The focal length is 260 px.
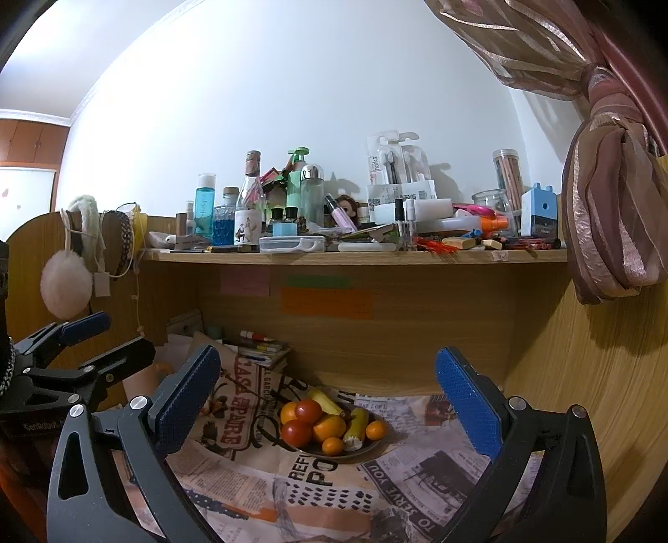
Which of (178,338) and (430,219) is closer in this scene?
(430,219)

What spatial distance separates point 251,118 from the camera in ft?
1.886

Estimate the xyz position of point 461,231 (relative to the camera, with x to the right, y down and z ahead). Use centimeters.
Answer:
(17.9, -6.1, 30.7)

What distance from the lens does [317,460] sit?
35.1 cm

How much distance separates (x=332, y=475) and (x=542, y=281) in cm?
46.2

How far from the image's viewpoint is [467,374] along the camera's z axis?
0.081m

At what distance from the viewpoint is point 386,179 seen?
17.29 inches

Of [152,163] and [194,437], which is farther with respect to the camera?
[152,163]

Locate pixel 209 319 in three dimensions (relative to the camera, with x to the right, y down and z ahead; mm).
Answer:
(-323, 118, 652)

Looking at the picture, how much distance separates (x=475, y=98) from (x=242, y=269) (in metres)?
0.696

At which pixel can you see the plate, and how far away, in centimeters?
(368, 449), 35.1 centimeters

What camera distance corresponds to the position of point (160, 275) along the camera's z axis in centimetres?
51.7

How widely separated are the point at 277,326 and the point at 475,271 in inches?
17.81

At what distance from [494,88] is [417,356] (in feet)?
2.143

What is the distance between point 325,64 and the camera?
1.641ft

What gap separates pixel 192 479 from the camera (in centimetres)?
25.5

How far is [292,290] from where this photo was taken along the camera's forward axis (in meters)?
0.572

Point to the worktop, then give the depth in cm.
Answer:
(418, 472), 30.4 cm

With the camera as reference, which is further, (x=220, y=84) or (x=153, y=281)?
(x=220, y=84)
